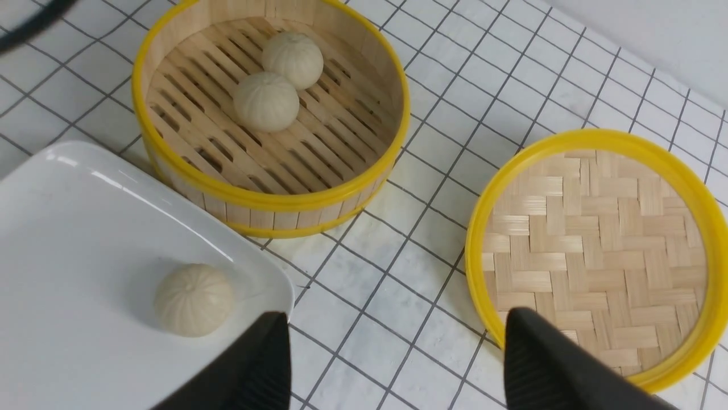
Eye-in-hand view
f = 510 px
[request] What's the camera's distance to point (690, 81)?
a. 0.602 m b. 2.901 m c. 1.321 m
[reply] a
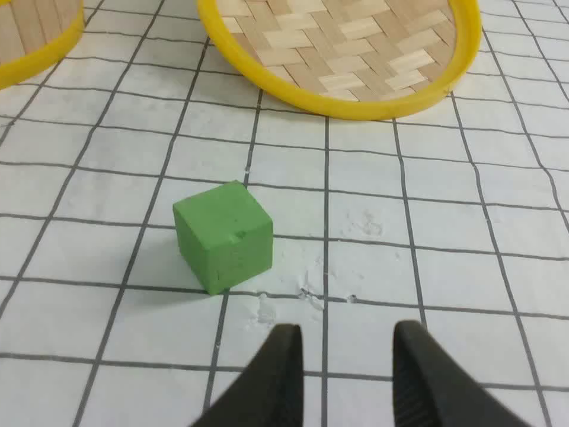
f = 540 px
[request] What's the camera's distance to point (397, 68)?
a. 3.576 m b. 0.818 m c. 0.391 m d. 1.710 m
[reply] c
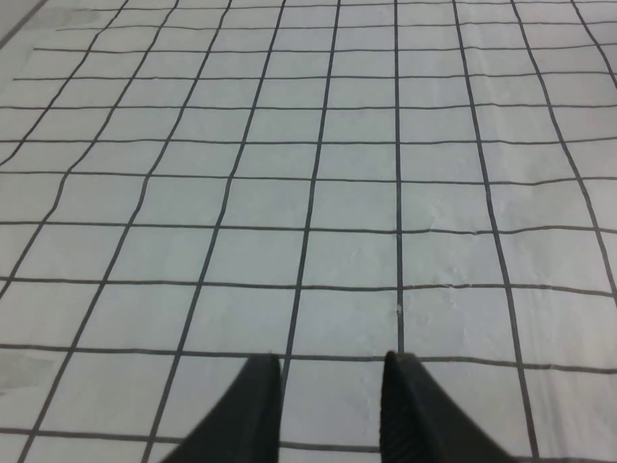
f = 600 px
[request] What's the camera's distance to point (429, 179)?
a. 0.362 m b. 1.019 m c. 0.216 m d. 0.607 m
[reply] a
